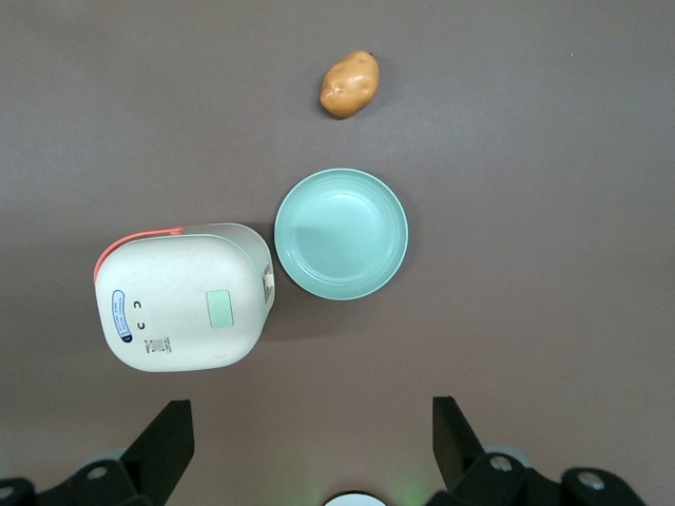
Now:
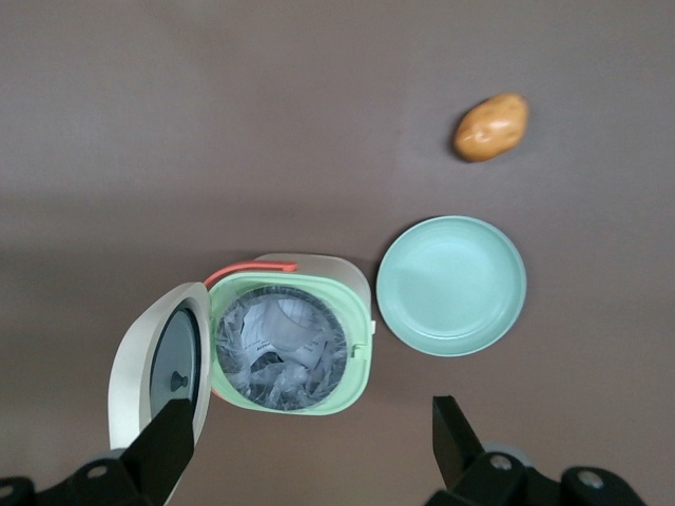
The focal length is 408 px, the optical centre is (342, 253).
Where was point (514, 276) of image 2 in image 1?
[397, 216]
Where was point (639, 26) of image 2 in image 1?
out of view
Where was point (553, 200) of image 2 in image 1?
[420, 143]
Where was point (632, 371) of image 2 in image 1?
[517, 287]
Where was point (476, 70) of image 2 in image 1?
[331, 34]
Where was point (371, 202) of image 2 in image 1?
[259, 168]
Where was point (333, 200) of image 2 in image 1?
[224, 171]
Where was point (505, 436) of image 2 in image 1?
[419, 366]
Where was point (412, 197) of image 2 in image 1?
[295, 158]
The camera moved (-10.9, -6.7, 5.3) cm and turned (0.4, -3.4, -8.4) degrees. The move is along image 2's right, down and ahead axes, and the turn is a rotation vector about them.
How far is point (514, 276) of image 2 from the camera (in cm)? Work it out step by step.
In image 1: (397, 216)
Lens distortion: small
With the camera's turn undone = (397, 216) rotated by (-0.4, 3.4, 8.4) degrees = (426, 229)
Disparity in x = 426 − 514 = -88 px
Pixels from centre = 426 − 342 = 84 px
Depth = (focal length × move right − pixels from centre × move ahead) / disparity = (408 × (-10.9) − 84 × 5.3) / (-88) = (-4447.2 − 445.2) / (-88) = -4892.4 / (-88) = 55.6 cm
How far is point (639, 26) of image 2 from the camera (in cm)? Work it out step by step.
In image 1: out of view, so can't triangulate
Depth ≈ 49.6 cm
